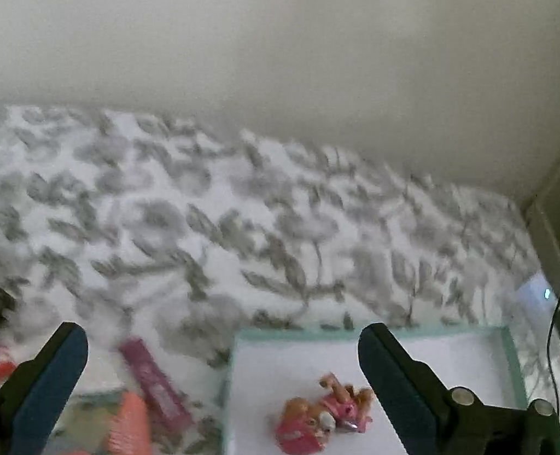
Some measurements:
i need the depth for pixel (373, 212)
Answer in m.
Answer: 0.394 meters
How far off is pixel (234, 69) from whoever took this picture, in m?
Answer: 0.432 meters
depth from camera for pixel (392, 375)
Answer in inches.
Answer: 3.5 inches
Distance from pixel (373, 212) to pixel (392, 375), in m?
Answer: 0.320 meters
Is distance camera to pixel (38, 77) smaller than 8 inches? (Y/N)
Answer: N
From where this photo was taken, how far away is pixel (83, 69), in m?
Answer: 0.415 meters
